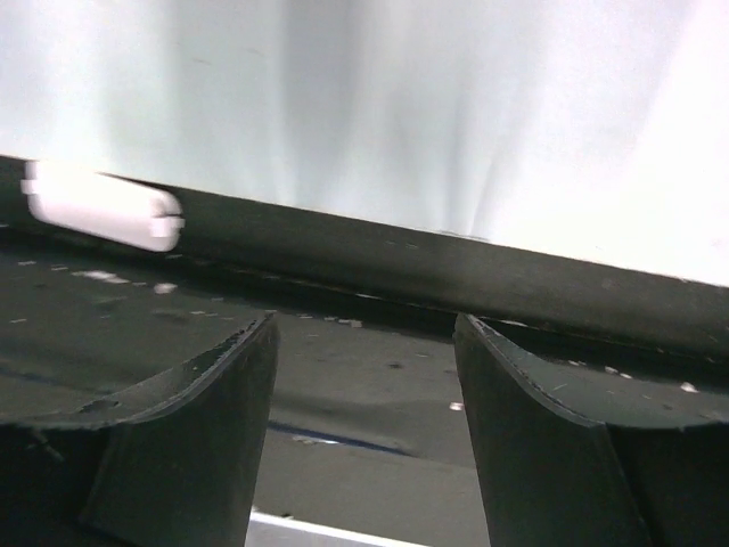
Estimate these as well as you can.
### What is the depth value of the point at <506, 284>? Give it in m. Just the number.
0.178

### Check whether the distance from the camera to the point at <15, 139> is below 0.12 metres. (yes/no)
No.

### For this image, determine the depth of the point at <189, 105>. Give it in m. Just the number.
0.150

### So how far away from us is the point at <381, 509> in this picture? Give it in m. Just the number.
0.213

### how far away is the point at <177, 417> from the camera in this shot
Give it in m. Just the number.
0.071

